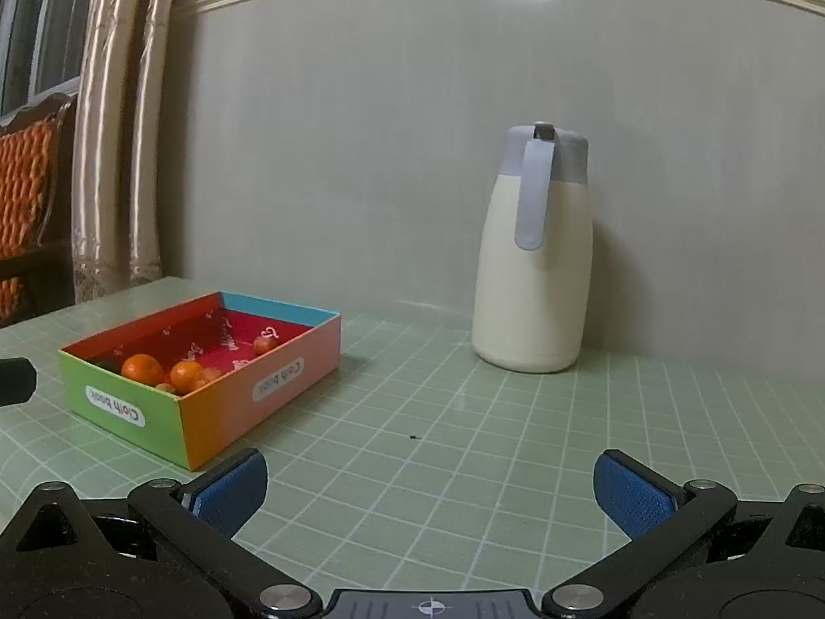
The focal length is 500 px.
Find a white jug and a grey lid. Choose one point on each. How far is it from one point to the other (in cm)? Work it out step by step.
White jug: at (534, 265), depth: about 50.0 cm
Grey lid: at (571, 147), depth: about 48.0 cm
Offset across the image: about 13.0 cm
Depth offset = 50.0 - 48.0 = 2.0 cm
Straight-line distance = sqrt(offset across the image^2 + depth offset^2) = sqrt(13.0^2 + 2.0^2) = 13.2 cm
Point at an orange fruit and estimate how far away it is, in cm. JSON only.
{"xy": [141, 367], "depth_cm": 38.4}
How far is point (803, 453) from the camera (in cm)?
37.4
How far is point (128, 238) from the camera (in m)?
0.809
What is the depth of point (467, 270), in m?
0.698
